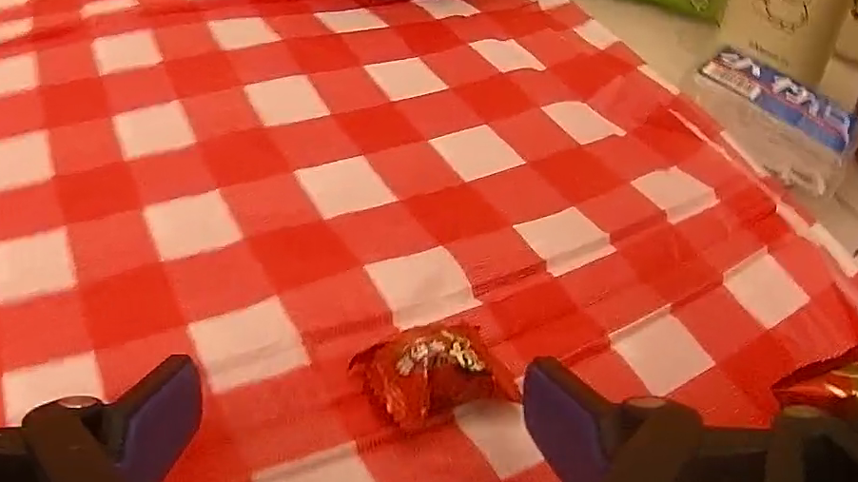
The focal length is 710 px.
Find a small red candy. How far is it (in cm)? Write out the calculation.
Position in the image: (418, 376)
Edges: (419, 327), (445, 415)
Size in pixels = √((445 − 419)² + (415 − 327)²) = 92 px
Physical size ≈ 2.4 cm
Depth = focal length × physical size ÷ size in pixels = 710 × 2.4 ÷ 92 = 18.5 cm
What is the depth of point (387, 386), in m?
0.176
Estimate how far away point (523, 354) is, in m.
0.198
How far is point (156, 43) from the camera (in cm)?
31.5
